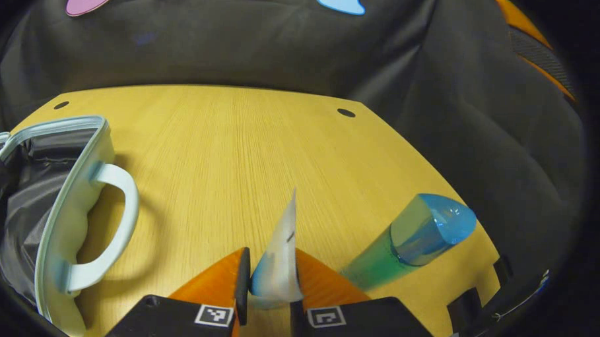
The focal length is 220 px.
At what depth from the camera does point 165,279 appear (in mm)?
129

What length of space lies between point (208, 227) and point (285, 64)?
543 mm

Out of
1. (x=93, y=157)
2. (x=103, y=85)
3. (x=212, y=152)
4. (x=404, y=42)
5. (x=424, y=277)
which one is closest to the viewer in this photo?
(x=93, y=157)

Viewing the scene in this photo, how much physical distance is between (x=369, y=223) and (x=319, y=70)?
0.53m

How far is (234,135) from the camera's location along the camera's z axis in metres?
0.34

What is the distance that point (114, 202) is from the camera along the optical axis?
164mm

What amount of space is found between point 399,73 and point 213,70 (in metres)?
0.62

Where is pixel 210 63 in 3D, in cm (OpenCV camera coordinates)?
(-23.7, -33.1, 47.6)

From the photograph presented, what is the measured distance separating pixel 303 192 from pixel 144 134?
0.28 meters

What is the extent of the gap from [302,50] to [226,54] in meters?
0.21

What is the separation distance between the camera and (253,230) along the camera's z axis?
202 mm

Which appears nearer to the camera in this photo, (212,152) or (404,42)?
(212,152)

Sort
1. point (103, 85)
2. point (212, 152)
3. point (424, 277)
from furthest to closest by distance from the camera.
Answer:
point (103, 85) > point (212, 152) > point (424, 277)

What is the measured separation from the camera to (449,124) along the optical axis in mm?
621

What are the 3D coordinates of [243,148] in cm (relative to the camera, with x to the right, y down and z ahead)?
(-8.7, -3.5, 31.5)

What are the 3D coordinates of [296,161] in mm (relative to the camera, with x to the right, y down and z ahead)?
(-6, -13, 321)

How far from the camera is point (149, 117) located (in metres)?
0.33

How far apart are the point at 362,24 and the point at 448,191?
578 mm

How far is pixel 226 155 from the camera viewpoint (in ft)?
0.96

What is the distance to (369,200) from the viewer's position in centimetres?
28.7

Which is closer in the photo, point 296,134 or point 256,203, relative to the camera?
point 256,203

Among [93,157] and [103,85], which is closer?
[93,157]

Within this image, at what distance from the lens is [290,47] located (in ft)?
1.66
